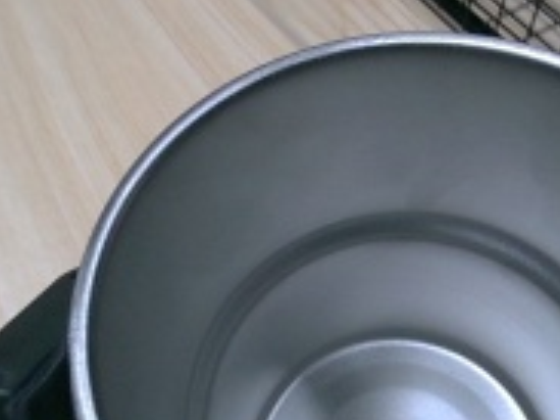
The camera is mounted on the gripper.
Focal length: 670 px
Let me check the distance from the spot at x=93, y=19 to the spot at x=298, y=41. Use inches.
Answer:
Estimated: 3.0 in.
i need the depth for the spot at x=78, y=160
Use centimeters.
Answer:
About 20.9 cm.
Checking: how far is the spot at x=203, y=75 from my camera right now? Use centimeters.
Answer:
The camera is 22.6 cm from the spot at x=203, y=75.
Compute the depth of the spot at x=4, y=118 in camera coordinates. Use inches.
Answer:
Looks like 8.8 in.
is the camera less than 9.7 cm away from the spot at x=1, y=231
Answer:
No
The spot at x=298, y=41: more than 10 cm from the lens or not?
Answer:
Yes
